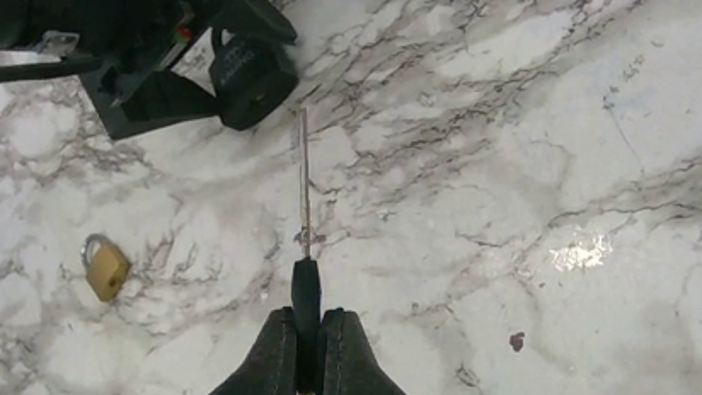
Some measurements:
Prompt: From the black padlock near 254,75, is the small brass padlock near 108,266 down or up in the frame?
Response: Down

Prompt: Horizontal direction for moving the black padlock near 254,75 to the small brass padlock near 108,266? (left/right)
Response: Left

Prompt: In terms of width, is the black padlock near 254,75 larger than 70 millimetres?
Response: Nope

